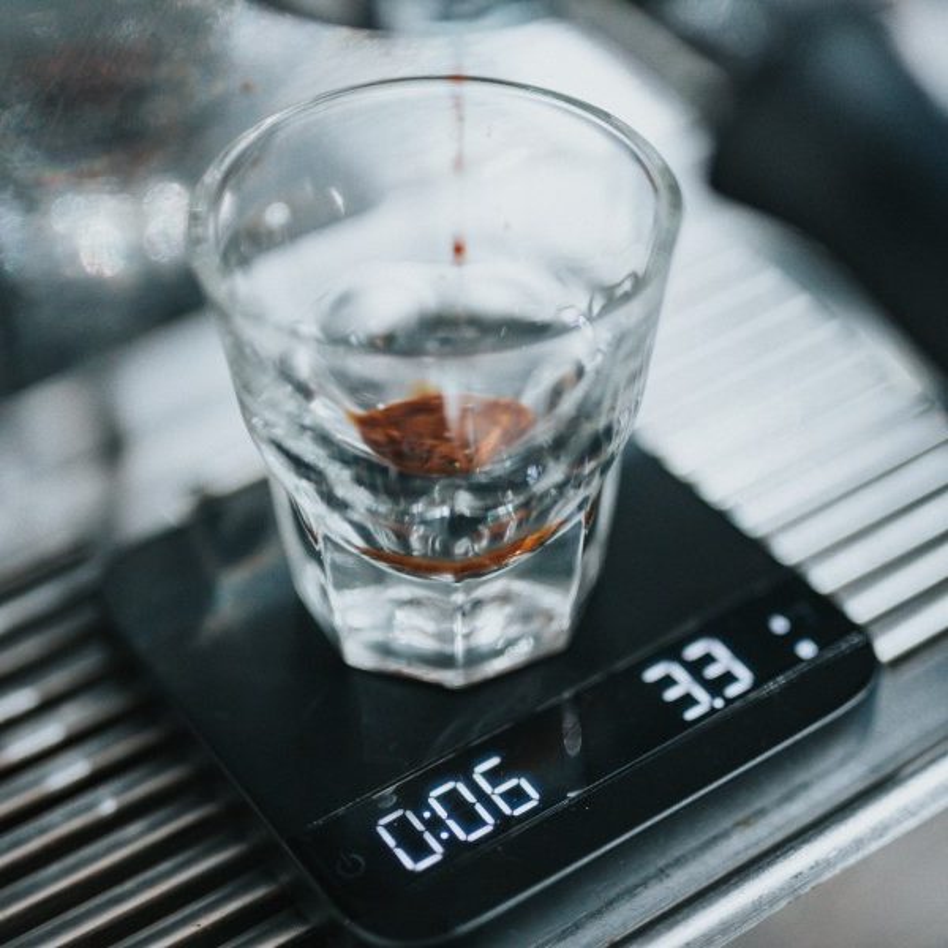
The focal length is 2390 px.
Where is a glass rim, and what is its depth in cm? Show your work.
Pixel: (316, 103)
Opposite edges: (193, 193), (667, 165)
Apparent size = √((667 − 193)² + (193 − 165)²) = 475 px
Actual size ≈ 7.6 cm
Distance from the camera = focal length × actual size ÷ apparent size = 2390 × 7.6 ÷ 475 = 38.2 cm
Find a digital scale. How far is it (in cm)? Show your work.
Pixel: (492, 746)
Opposite edges: (188, 721), (871, 677)
Apparent size = √((871 − 188)² + (721 − 677)²) = 684 px
Actual size ≈ 11.2 cm
Distance from the camera = focal length × actual size ÷ apparent size = 2390 × 11.2 ÷ 684 = 39.1 cm
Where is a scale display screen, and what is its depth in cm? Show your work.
Pixel: (594, 760)
Opposite edges: (334, 888), (860, 632)
Apparent size = √((860 − 334)² + (888 − 632)²) = 585 px
Actual size ≈ 9.4 cm
Distance from the camera = focal length × actual size ÷ apparent size = 2390 × 9.4 ÷ 585 = 38.4 cm
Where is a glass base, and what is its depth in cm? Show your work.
Pixel: (441, 604)
Opposite edges: (305, 604), (583, 598)
Apparent size = √((583 − 305)² + (604 − 598)²) = 278 px
Actual size ≈ 4.6 cm
Distance from the camera = focal length × actual size ÷ apparent size = 2390 × 4.6 ÷ 278 = 39.5 cm
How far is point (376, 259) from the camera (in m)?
0.44
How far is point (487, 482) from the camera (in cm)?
38.4
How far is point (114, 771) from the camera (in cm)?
39.1
